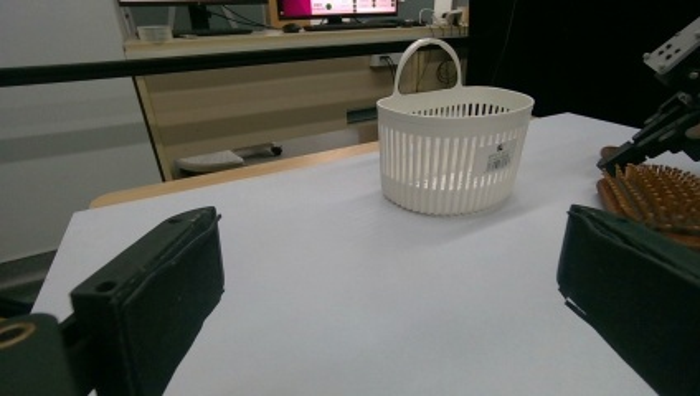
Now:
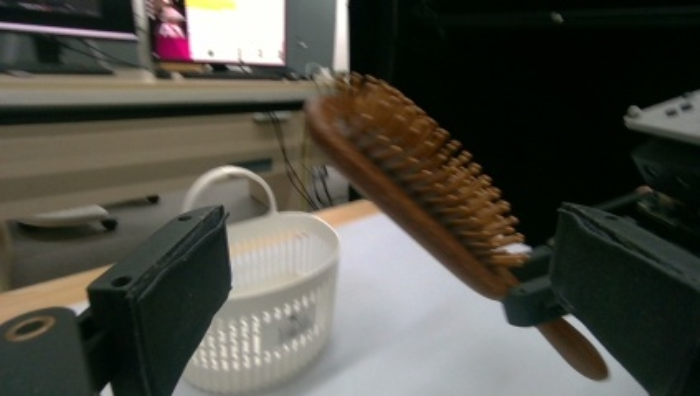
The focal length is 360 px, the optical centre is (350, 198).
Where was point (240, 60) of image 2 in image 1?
[355, 11]
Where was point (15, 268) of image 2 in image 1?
hidden
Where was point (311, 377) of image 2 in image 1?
[503, 212]
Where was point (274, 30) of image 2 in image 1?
out of view
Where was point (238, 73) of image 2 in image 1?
[354, 24]
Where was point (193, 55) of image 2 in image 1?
[313, 9]
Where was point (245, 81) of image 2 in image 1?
[361, 29]
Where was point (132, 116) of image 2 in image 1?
[278, 60]
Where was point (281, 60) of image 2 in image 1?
[393, 7]
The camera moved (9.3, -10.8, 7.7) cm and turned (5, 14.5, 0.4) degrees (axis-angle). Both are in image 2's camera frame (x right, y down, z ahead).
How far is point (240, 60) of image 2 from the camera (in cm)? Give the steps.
In image 1: (355, 11)
Lens distortion: small
Corrected for the turn = (355, 11) rotated by (-5, -14.5, -0.4) degrees = (263, 45)
Disparity in x = 263 - 240 = 23 px
Pixels from centre = 263 - 350 = -87 px
Depth = (focal length * move right - pixels from centre * move ahead) / disparity = (360 * 9.3 - (-87) * 7.7) / 23 = (3348 - (-669.9)) / 23 = 4017.9 / 23 = 174.7 cm
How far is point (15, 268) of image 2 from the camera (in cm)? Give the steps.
In image 1: hidden, so can't triangulate
Estimated depth: about 140.1 cm
